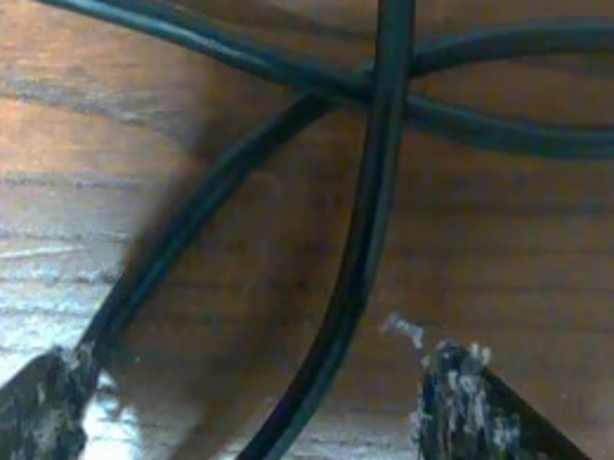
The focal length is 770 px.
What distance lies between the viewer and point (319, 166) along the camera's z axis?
110mm

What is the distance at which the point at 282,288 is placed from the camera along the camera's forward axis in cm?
11.2

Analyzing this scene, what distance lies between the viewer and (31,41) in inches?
4.29

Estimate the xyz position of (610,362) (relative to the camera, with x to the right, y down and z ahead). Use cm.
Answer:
(4.2, 1.8, 11.3)

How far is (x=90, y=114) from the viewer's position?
0.361 feet

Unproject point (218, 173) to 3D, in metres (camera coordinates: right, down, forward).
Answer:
(-0.013, -0.008, 0.110)

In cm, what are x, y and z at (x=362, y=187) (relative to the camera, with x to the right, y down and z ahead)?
(0.7, -0.6, 10.9)

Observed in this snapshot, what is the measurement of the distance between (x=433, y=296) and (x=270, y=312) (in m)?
0.023

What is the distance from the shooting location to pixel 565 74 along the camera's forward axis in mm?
109

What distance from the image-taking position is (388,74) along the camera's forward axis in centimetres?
10.6

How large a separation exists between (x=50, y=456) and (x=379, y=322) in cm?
5.5

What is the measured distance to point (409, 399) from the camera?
11.4 cm

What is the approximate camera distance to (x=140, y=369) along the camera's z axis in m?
0.114

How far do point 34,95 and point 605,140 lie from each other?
8.2 centimetres

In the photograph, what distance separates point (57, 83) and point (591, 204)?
78 mm

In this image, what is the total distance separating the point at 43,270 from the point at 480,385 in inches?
2.51

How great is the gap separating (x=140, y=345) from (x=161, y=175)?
0.083ft

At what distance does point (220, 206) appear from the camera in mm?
111
